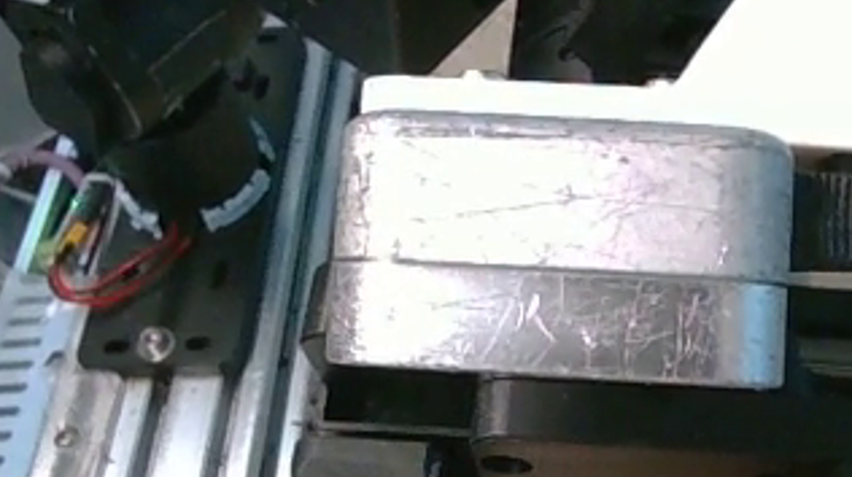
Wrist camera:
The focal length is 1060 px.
**Looking at the picture, what's the actual width of the metal block at (502, 243) in inches? Answer in JSON.**
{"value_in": 0.9}

**Estimate the physical length of the metal block at (502, 243) from the picture. Use inches. Answer in JSON.**
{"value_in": 1.6}

